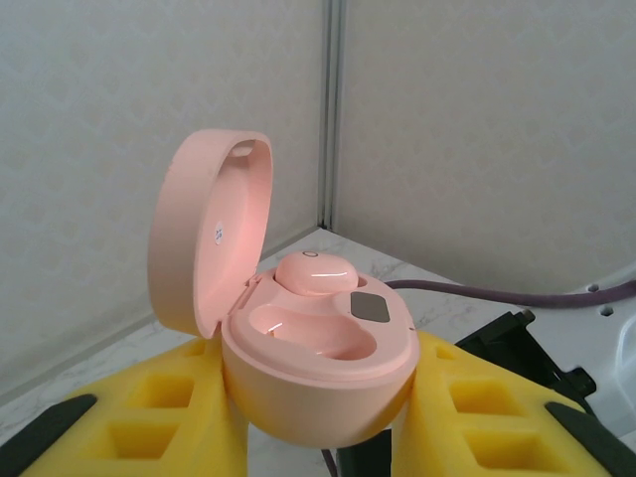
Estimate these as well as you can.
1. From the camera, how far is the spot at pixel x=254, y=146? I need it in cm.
The camera is 8.9 centimeters from the spot at pixel x=254, y=146.
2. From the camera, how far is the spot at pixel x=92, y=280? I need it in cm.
The camera is 57.7 centimeters from the spot at pixel x=92, y=280.
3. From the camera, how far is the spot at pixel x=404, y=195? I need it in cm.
The camera is 85.3 centimeters from the spot at pixel x=404, y=195.
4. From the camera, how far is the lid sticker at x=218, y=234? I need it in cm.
The camera is 8.8 centimeters from the lid sticker at x=218, y=234.
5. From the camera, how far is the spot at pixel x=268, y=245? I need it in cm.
The camera is 86.7 centimeters from the spot at pixel x=268, y=245.
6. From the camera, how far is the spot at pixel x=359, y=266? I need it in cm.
The camera is 80.3 centimeters from the spot at pixel x=359, y=266.
